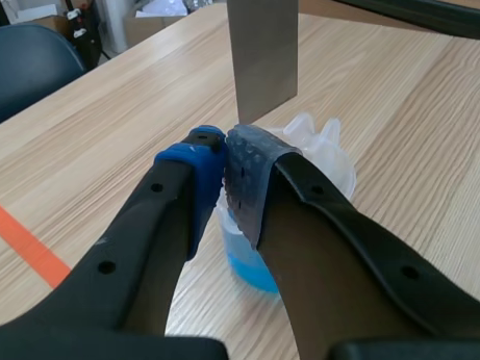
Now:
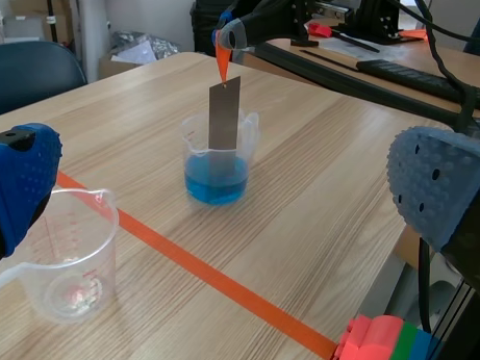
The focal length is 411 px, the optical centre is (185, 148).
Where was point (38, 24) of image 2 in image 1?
out of view
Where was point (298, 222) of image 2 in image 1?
hidden
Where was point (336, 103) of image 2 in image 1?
[445, 54]
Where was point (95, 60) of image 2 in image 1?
[119, 20]
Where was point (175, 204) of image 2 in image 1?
[215, 295]
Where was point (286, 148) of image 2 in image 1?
[384, 150]
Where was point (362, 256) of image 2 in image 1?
out of view
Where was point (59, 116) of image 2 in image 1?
[45, 132]
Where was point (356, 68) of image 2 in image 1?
out of view
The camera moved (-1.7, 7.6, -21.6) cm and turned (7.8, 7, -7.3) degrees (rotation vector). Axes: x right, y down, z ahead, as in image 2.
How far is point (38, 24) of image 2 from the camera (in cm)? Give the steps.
Match in image 1: out of view, so can't triangulate
Estimated depth ≈ 231.8 cm
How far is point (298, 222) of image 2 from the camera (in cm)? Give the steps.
Match in image 1: hidden, so can't triangulate
Estimated depth ≈ 46.7 cm
